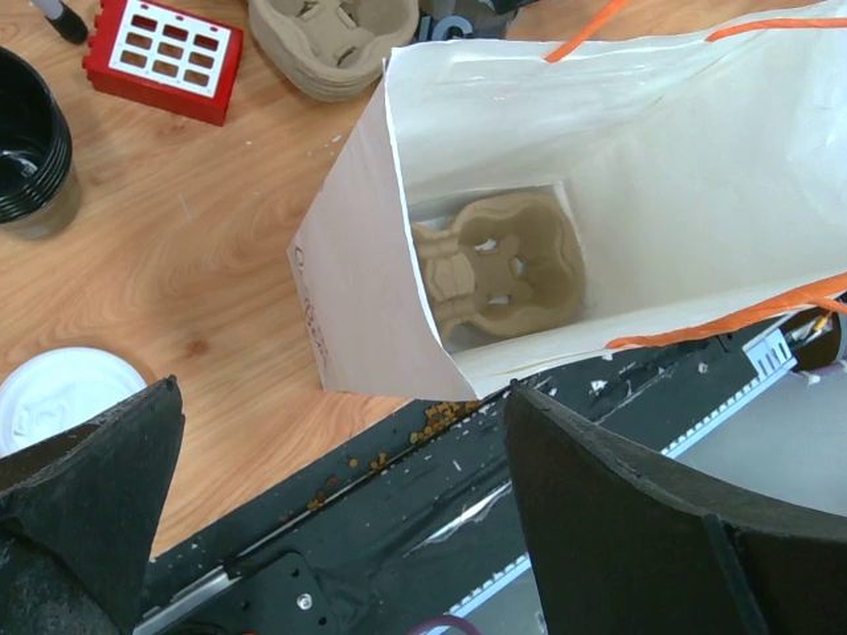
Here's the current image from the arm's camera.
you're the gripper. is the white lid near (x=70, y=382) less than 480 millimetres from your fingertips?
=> Yep
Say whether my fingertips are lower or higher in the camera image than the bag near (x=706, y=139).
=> Lower
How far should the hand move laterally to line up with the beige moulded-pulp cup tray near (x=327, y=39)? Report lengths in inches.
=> Left: 0.6 inches
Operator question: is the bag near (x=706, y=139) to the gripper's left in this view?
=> Nope
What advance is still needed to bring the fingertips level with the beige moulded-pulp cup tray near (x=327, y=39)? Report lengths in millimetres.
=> 356 millimetres
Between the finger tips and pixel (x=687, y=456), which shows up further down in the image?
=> Pixel (x=687, y=456)
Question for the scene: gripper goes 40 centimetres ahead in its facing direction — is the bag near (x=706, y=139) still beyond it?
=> Nope
